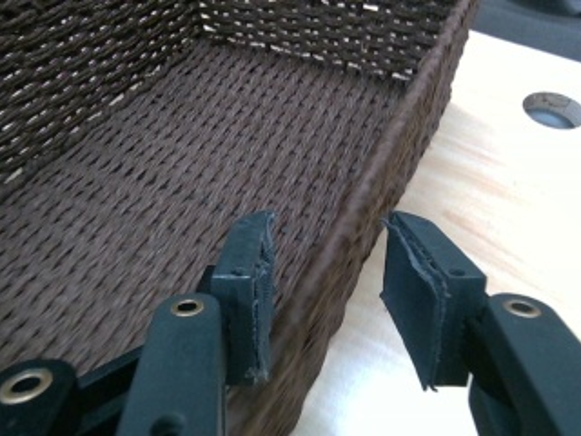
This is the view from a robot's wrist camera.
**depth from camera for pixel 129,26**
~31.6 cm.

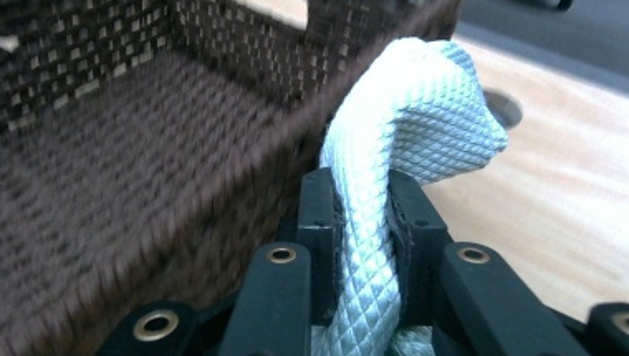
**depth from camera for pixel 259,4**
~40.8 cm.

